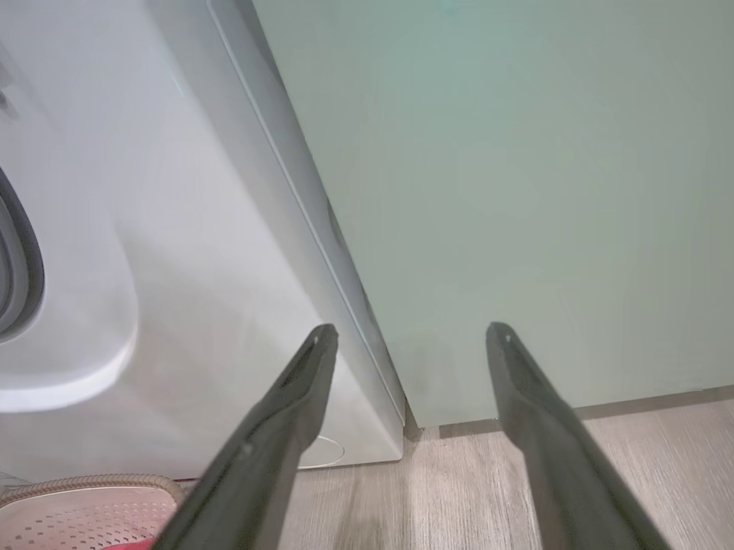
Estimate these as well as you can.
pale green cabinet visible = yes
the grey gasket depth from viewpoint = 27.1 cm
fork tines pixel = not in this picture
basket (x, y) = (x=73, y=507)
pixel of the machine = (x=172, y=230)
